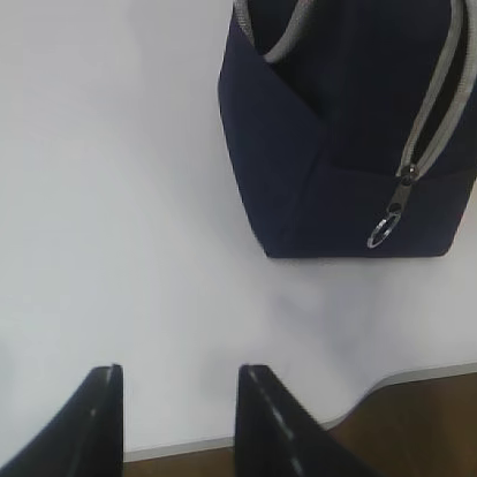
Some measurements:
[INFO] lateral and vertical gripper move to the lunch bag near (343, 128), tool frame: 9 cm to the right, then 3 cm up
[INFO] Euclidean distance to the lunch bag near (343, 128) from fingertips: 24 cm
